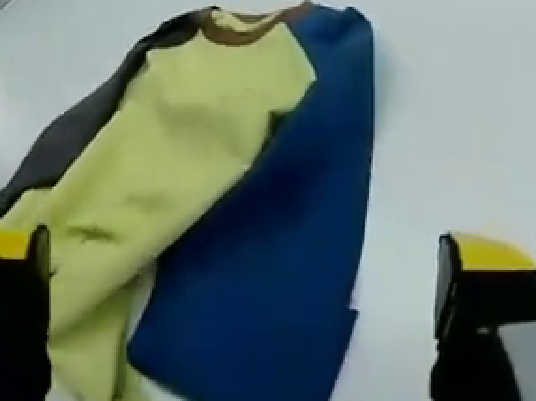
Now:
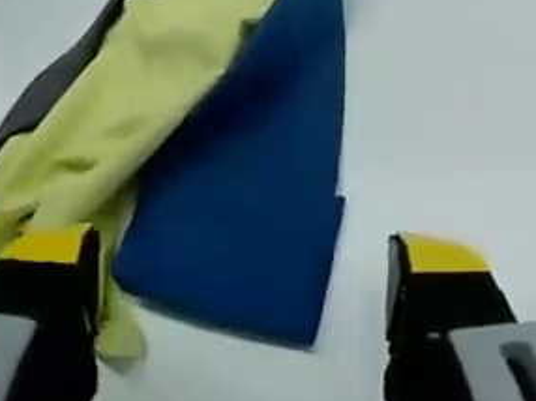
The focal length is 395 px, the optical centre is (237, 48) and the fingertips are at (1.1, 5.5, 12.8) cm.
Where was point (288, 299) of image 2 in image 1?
[295, 396]
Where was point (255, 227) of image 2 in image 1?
[271, 330]
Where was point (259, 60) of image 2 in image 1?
[287, 157]
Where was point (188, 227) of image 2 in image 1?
[206, 321]
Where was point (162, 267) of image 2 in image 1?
[179, 357]
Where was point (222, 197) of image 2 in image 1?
[240, 295]
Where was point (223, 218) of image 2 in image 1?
[241, 317]
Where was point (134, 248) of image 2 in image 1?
[149, 331]
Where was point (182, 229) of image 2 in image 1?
[200, 322]
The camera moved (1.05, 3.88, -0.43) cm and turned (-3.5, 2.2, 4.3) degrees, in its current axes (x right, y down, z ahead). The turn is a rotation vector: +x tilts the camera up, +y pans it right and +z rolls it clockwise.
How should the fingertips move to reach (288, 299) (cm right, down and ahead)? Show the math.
Match in image 1: (295, 396)
Lens distortion: too large to triangulate
Estimated depth ≈ 12.5 cm
Right of the camera ≈ 1.9 cm
Down from the camera ≈ 9.3 cm
From the fingertips = (right, down, depth) - fingertips = (1.9, 9.3, 12.5) - (1.1, 5.5, 12.8) = (0.8, 3.8, -0.3) cm
Would the fingertips close on that exact spot? no
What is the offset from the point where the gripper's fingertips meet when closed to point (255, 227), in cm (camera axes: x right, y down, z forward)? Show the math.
Match in image 1: (271, 330)
Lens distortion: too large to triangulate
Estimated depth ≈ 15.5 cm
Right of the camera ≈ 0.8 cm
Down from the camera ≈ 7.6 cm
From the fingertips = (right, down, depth) - fingertips = (0.8, 7.6, 15.5) - (1.1, 5.5, 12.8) = (-0.3, 2.1, 2.7) cm
Would the fingertips close on that exact spot? no
